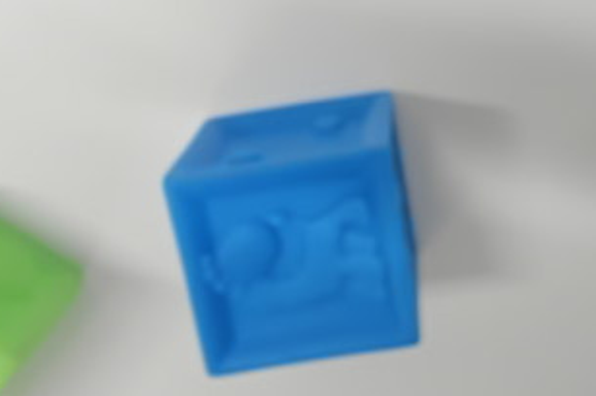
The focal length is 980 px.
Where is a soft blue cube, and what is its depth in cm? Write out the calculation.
Pixel: (284, 197)
Edge pixels: (180, 251), (408, 215)
Size in pixels = sqrt((408 - 180)**2 + (251 - 215)**2) = 231 px
Real size ~ 5.4 cm
Depth = focal length * real size / size in pixels = 980 * 5.4 / 231 = 22.9 cm
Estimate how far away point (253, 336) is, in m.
0.239
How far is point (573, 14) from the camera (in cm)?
27.0
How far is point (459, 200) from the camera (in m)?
0.285
